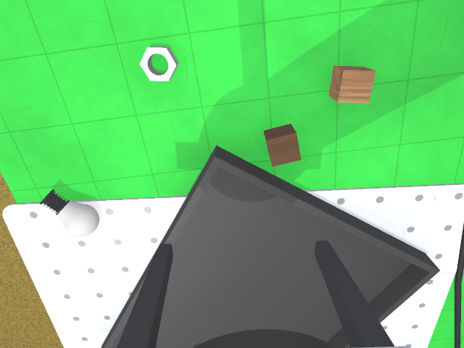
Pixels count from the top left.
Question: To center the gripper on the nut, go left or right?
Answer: left

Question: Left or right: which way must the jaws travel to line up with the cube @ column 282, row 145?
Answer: right

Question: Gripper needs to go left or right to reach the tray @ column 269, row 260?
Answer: right

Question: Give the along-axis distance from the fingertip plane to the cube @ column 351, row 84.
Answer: 6.5 centimeters

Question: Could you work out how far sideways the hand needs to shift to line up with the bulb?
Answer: left by 11.8 centimeters

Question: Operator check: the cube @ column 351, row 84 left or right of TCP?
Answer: right

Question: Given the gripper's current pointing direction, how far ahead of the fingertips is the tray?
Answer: 7.7 centimeters

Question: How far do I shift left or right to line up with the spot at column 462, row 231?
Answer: right by 18.7 centimeters

